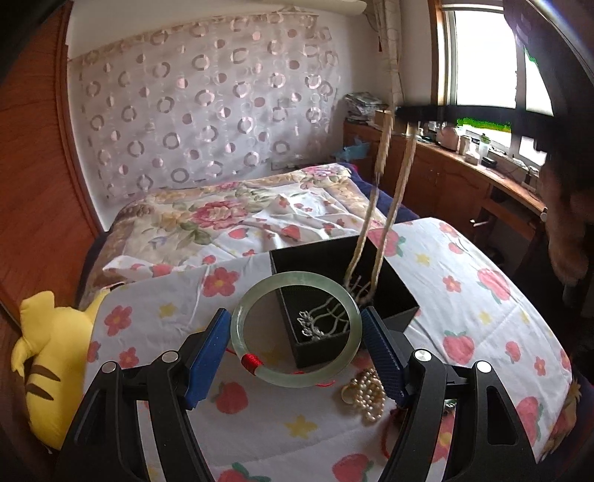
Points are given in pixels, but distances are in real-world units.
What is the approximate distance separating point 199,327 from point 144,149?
191.2 cm

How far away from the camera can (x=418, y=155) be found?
4.322 ft

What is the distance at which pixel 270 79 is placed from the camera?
150.3cm

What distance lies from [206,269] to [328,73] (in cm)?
212.1

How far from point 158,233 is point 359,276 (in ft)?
2.964

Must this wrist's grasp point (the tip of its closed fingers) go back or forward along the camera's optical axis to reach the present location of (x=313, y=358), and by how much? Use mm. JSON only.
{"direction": "forward", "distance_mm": 68}

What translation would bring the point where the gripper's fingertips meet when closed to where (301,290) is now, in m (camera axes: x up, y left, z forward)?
(-0.014, -0.007, 0.160)

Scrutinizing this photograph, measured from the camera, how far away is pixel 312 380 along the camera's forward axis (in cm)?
9.7

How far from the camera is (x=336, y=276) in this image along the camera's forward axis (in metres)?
0.301

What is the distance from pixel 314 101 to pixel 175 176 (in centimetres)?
140.2

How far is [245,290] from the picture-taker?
296 millimetres

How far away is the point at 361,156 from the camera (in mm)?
1734

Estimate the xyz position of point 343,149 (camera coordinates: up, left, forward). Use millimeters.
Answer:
(823, -380, 1682)

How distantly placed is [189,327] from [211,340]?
194mm

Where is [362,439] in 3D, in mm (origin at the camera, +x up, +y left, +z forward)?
(-169, -60, 148)

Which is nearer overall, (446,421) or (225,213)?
(446,421)

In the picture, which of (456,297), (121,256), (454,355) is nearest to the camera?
(454,355)

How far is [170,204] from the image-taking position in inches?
41.13

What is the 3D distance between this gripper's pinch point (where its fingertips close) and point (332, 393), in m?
0.123

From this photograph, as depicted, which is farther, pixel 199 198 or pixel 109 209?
pixel 109 209

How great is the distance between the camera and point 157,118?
134.8cm

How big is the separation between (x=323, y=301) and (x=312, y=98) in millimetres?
2023

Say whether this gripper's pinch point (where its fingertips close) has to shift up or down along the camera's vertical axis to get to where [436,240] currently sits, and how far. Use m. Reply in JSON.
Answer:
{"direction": "up", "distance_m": 0.056}

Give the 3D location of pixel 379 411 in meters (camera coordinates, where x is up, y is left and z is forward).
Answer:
(-0.151, -0.079, 0.167)

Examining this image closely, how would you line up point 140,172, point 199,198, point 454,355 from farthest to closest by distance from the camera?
point 140,172 → point 199,198 → point 454,355

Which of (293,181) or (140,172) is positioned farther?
(140,172)

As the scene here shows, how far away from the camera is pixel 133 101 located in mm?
1160
